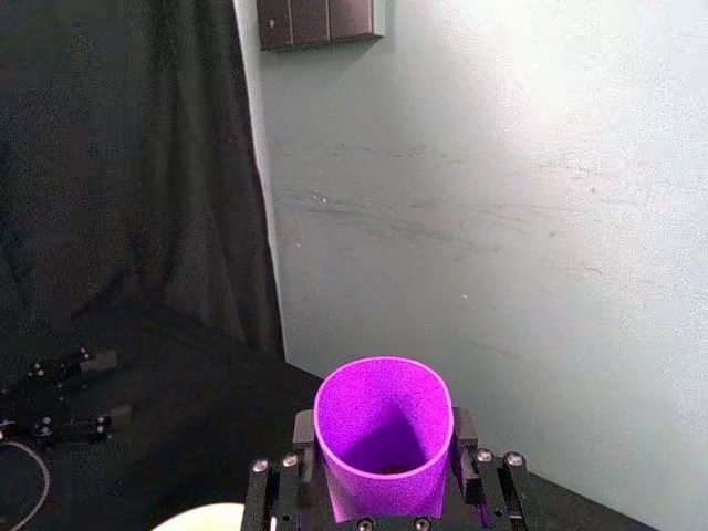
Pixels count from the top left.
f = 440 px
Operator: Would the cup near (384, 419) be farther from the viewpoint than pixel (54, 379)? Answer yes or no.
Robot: no
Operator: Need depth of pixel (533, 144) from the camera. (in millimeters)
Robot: about 626 millimeters
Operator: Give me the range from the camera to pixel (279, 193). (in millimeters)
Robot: about 971 millimeters
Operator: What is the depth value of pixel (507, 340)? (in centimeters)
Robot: about 74.4 centimeters
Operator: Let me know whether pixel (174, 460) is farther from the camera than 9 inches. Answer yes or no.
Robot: yes
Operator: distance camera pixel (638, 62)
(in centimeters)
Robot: about 52.7 centimeters
